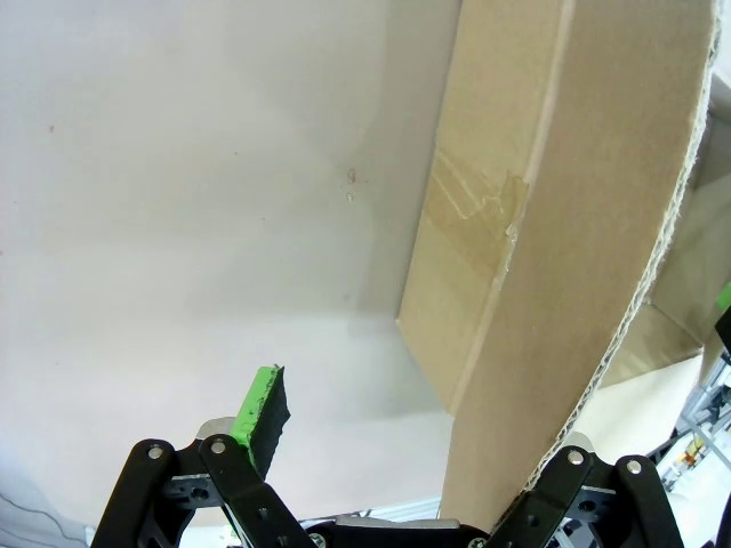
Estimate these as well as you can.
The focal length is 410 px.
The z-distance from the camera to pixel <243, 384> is 31.7 centimeters.
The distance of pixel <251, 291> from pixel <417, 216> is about 12.7 centimeters.
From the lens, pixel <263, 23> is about 19.5 centimeters away.
